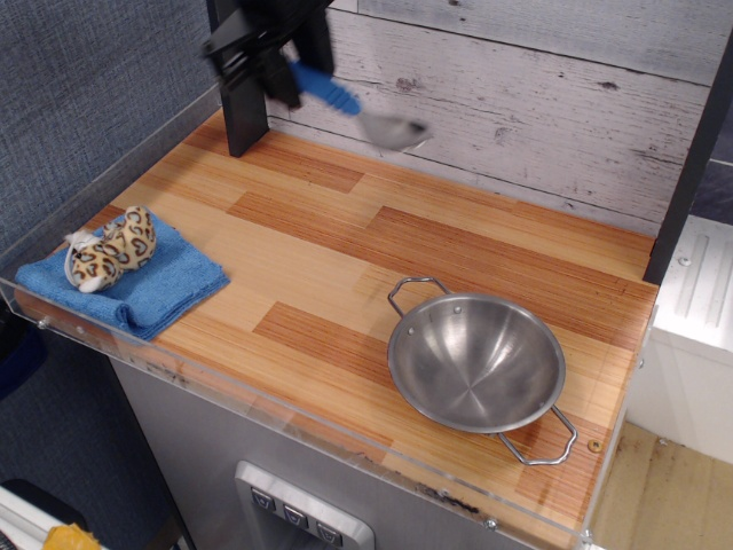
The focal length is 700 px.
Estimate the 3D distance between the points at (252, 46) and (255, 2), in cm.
2.6
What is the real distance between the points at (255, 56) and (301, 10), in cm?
4.0
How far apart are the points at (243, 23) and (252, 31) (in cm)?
1.2
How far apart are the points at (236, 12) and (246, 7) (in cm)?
1.0
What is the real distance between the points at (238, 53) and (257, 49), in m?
0.015
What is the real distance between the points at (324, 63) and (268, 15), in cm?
6.3
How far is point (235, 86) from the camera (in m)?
0.403
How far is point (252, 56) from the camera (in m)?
0.402
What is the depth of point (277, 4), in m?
0.368
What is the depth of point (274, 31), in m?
0.410
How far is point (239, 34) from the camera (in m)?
0.384
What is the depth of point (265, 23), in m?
0.384
